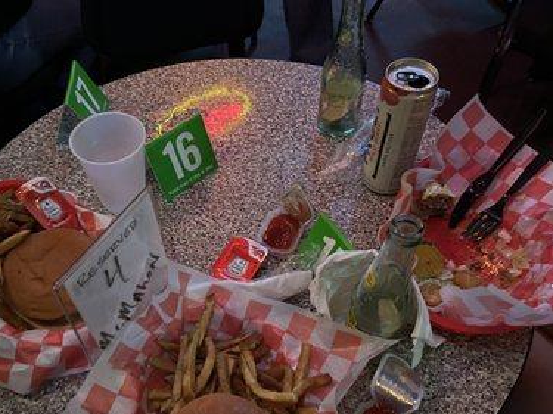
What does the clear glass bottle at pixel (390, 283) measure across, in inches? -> 1.9 inches
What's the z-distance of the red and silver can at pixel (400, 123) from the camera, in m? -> 0.857 meters
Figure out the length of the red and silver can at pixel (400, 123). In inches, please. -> 5.4 inches
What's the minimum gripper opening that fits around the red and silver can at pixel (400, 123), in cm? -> 4.9 centimeters
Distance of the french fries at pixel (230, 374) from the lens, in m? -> 0.779 meters
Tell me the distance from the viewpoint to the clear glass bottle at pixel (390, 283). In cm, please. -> 79.7 centimeters
